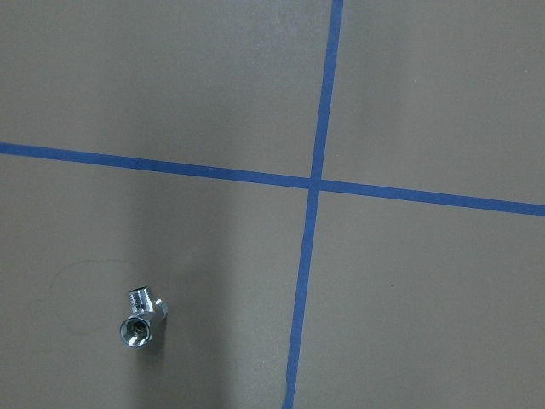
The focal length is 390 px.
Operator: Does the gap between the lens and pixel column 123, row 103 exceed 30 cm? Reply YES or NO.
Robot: YES
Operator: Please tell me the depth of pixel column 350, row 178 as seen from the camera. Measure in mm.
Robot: 357 mm
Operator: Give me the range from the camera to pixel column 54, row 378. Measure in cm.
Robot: 36.4 cm
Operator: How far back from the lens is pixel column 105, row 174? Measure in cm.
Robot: 35.7 cm
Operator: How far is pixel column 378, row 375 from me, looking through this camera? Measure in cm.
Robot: 36.5 cm
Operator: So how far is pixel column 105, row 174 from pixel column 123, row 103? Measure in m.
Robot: 0.066 m
